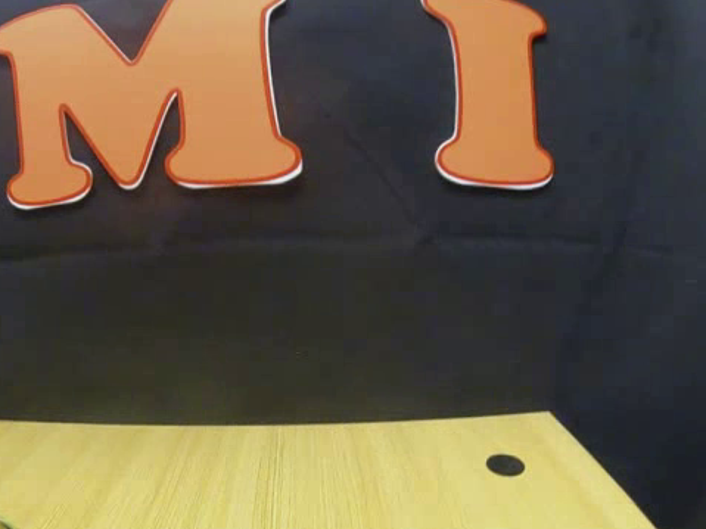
<question>The point at 62,146 is how far from the camera? Measure in m.</question>
<answer>0.469</answer>
<question>Does the camera see the point at 350,192 at a greater distance than the point at 606,376? Yes or no?</question>
<answer>No</answer>
<question>In this picture, how far from the camera is the point at 176,369? Measure in m.</question>
<answer>0.584</answer>
<question>What's the depth of the point at 556,164 in this frame? Measure in m.</question>
<answer>0.560</answer>
<question>Okay, the point at 537,447 versus the point at 612,513: which one's closer to the camera?</question>
<answer>point at 612,513</answer>
<question>Length of the straight line joining the point at 350,192 and the point at 176,369? Measure in m.</question>
<answer>0.342</answer>
